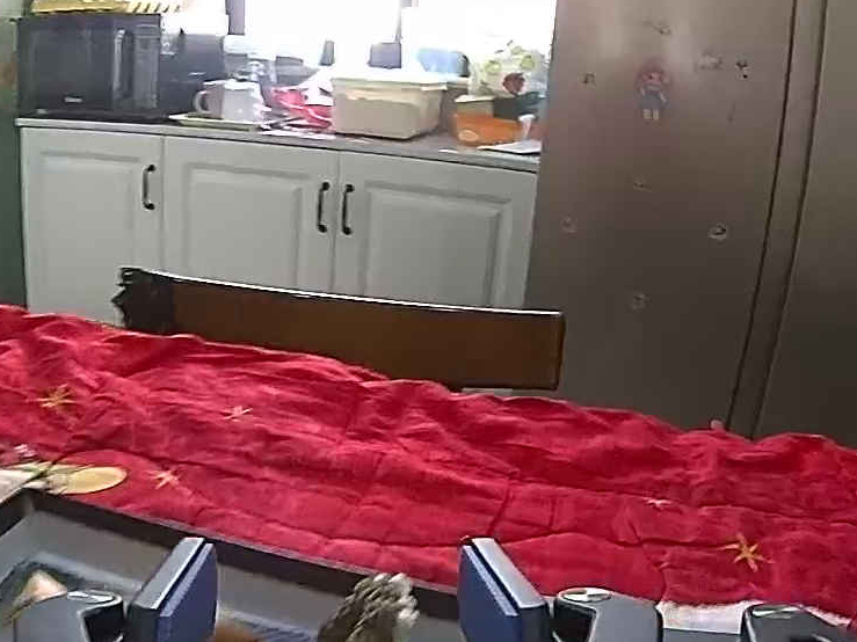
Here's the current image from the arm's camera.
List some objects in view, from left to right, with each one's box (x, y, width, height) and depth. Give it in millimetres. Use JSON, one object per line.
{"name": "black microwave", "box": [19, 12, 206, 107], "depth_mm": 2064}
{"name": "white cabinet", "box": [22, 129, 143, 193], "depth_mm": 2134}
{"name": "wooden chair", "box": [114, 268, 451, 123], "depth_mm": 818}
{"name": "white cabinet", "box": [161, 137, 176, 154], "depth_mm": 1997}
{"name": "white plastic container", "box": [332, 72, 131, 67], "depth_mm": 1949}
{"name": "white cabinet", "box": [333, 152, 203, 155], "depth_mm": 1868}

